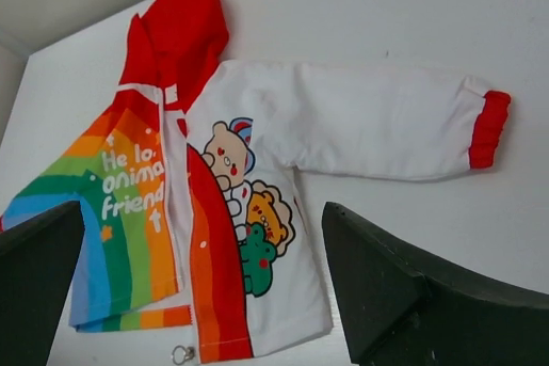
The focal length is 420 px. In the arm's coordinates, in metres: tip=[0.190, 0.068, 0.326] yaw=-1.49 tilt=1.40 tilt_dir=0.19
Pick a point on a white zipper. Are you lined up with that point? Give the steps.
White zipper: at (177, 215)
Where the gripper would land if lowered straight down: (398, 316)
Offset right in the picture ~ -0.257 m
Offset up in the picture ~ 0.147 m
Picture right, in the arm's axes = (cos(yaw), sin(yaw)) = (cos(-1.49), sin(-1.49)) = (0.081, -0.997)
Picture up, in the arm's axes = (-sin(yaw), cos(yaw)) = (0.997, 0.081)
Move = offset right * picture right + offset up * picture up = -0.257 * (0.081, -0.997) + 0.147 * (0.997, 0.081) = (0.126, 0.268) m
Goal = tip + move = (0.190, 0.068) + (0.126, 0.268) = (0.316, 0.336) m
Distance to move = sqrt(0.126**2 + 0.268**2) = 0.296 m
Lined up (within 0.02 m)? 0.296 >= 0.02, so no
